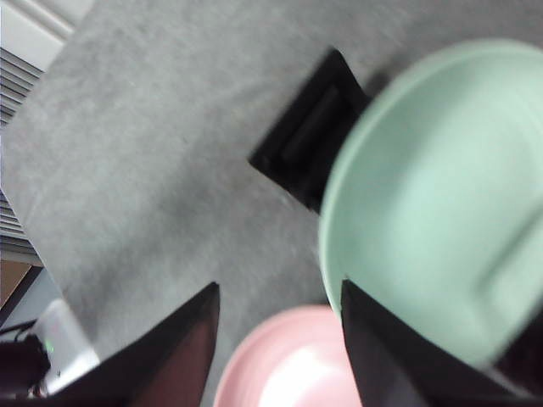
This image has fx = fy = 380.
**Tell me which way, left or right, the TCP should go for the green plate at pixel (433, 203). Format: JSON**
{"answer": "right"}

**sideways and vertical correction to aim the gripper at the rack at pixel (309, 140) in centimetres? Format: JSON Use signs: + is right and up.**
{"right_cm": 2.6, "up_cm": 0.3}

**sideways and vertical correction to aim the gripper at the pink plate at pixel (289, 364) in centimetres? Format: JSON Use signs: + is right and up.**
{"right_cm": 0.9, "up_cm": -18.2}

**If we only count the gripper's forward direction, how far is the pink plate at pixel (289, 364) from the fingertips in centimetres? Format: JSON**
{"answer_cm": 15.8}

